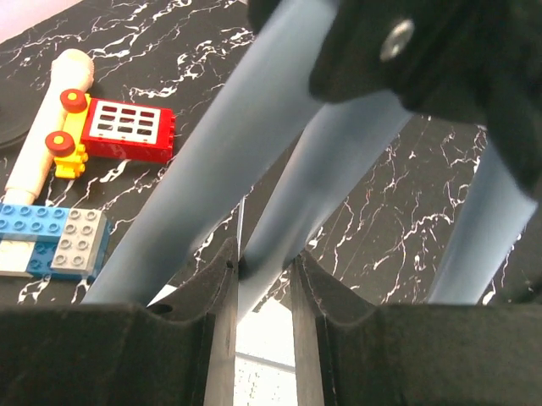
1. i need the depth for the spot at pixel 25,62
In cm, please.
47.6 cm or so.
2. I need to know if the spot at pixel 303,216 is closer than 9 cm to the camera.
No
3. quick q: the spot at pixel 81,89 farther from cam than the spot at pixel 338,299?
Yes
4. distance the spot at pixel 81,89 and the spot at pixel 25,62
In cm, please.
Close to 12.8 cm.
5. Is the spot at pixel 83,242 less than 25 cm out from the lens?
No
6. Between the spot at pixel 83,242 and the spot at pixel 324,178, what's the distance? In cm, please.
roughly 29.9 cm
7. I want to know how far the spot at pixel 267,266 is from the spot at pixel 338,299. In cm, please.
About 4.6 cm, straight-line.
